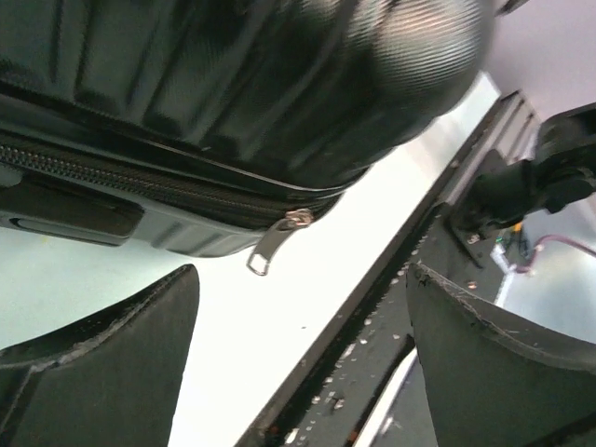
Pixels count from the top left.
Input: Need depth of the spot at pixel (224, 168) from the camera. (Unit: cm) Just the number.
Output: 14.8
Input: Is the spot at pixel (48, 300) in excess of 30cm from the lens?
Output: no
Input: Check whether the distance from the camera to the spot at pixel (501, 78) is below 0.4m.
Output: no
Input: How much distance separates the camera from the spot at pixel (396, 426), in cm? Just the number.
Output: 31.2
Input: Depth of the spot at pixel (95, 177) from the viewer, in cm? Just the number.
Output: 14.7
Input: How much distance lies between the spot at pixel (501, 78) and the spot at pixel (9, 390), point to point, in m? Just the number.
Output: 0.809
